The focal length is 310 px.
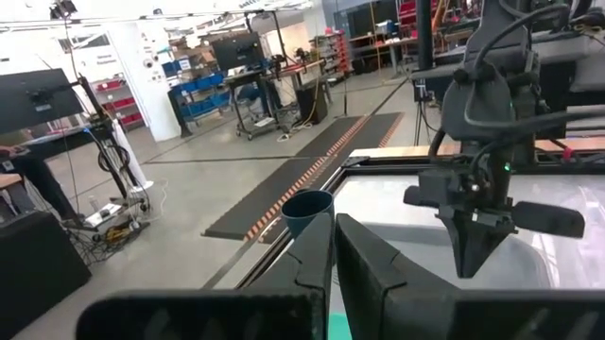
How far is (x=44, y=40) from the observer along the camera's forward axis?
159.58 inches

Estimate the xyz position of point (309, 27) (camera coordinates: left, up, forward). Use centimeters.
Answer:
(-8.0, 260.6, 547.5)

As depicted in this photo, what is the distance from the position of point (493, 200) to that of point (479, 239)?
4.7 cm

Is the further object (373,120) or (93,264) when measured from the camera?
(373,120)

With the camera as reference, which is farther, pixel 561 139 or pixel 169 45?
pixel 169 45

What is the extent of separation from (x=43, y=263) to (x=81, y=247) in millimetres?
787

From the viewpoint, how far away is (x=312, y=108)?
14.471 ft

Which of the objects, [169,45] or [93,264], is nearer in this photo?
[93,264]

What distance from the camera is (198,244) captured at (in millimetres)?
2361

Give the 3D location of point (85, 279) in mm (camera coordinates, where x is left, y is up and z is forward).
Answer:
(1624, -786, 2239)

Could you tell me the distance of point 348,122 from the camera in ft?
13.950

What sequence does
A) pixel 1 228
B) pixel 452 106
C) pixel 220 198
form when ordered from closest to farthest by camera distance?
pixel 452 106 → pixel 1 228 → pixel 220 198

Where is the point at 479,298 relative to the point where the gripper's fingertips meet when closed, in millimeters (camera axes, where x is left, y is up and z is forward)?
(-10, 5, -75)

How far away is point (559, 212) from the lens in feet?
0.933

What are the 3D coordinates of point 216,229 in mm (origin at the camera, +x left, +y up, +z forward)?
(721, -455, 2474)

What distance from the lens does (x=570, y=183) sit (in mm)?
527

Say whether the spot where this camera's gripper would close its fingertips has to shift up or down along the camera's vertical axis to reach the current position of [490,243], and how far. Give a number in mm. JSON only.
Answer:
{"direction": "down", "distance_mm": 62}

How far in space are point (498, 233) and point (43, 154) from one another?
11.898 feet

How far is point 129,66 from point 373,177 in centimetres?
556.7

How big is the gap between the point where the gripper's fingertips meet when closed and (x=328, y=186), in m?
0.600

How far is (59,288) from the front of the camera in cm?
208.0

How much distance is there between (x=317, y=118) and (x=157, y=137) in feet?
9.970

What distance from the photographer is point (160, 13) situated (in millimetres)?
5113

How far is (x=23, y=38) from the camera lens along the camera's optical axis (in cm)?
385.2

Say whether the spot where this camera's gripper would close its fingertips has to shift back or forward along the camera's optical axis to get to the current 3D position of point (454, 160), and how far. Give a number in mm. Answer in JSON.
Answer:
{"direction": "forward", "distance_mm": 251}

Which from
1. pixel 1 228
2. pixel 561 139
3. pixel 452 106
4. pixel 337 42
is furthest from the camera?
pixel 337 42

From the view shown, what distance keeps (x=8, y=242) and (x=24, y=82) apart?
61.09 inches
